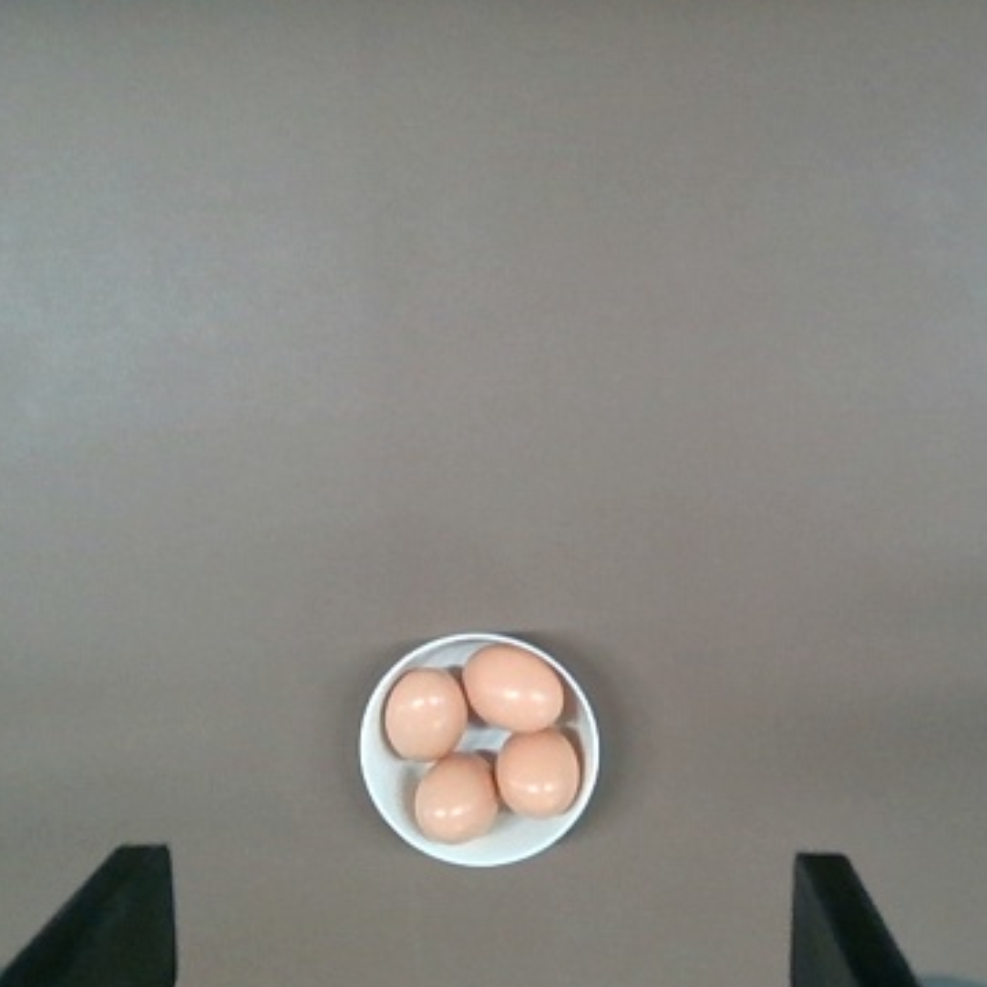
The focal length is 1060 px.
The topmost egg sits 521 millimeters from the camera.
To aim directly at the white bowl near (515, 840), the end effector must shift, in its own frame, down.
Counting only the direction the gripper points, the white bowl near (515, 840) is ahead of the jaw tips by 352 millimeters.
